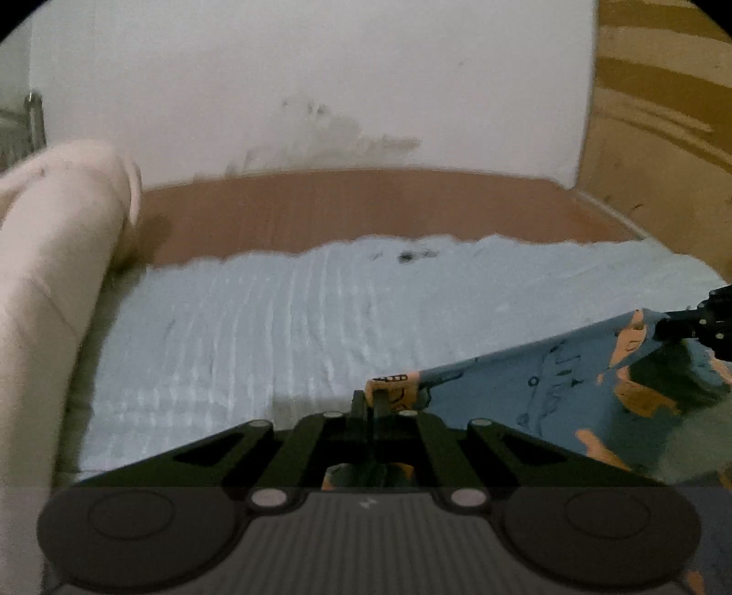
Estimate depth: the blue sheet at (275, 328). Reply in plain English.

Looks like 34.2 cm.

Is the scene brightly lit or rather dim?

Rather dim

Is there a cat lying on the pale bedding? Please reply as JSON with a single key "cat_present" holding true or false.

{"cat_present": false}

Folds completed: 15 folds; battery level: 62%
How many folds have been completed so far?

So far, 15 folds have been completed.

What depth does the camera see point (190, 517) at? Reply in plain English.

Estimated at 4.7 cm.

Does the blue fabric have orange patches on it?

Yes, it does.

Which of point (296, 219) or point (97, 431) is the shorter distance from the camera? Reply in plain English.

Point (97, 431) is closest.

